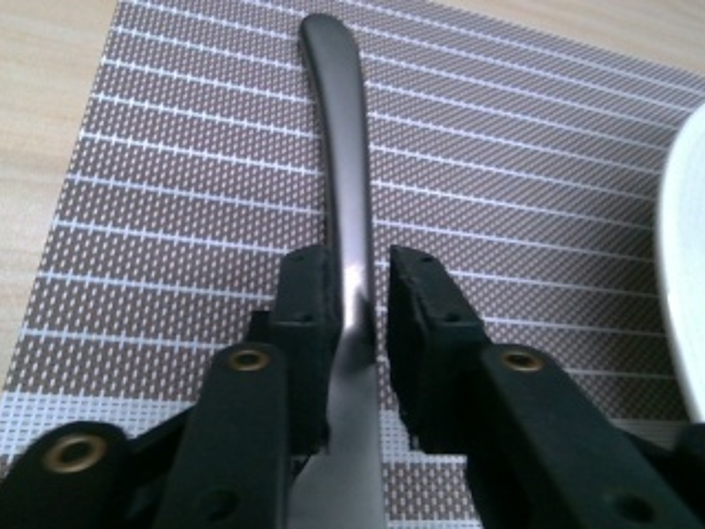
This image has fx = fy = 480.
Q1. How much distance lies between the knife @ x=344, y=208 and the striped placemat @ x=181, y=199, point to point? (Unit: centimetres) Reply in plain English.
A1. Between the knife @ x=344, y=208 and the striped placemat @ x=181, y=199, the distance is 4.1cm.

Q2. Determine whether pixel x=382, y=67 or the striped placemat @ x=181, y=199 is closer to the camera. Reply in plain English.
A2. Between pixel x=382, y=67 and the striped placemat @ x=181, y=199, the lens is nearest to the striped placemat @ x=181, y=199.

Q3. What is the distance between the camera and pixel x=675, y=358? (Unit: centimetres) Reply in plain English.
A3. The distance between the camera and pixel x=675, y=358 comes out to 10.1cm.

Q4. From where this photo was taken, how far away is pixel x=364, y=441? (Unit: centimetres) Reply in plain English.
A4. The depth of pixel x=364, y=441 is 9.0cm.

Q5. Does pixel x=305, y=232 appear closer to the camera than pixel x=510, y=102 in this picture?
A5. Yes.

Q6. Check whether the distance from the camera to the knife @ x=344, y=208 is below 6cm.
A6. No.

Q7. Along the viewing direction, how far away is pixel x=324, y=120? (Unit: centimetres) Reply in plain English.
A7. The camera sees pixel x=324, y=120 at a depth of 13.5cm.

